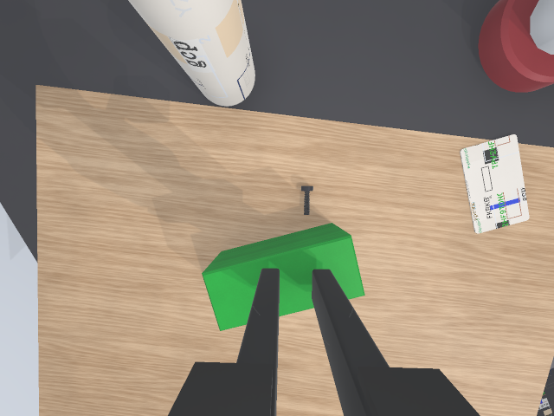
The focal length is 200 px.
how much do we translate the arm in the plane perpendicular to the gripper's axis to target the can at [205, 43]
In inches, please. Digits only. Count right and up as positive.
Answer: -2.0, +5.7
tool tip to the block at [293, 264], distance please
In inches, please. Digits only.
Answer: 0.5
How close are the fingertips to the card at [495, 184], distance-wise? In inches, please. Digits only.
Answer: 8.7
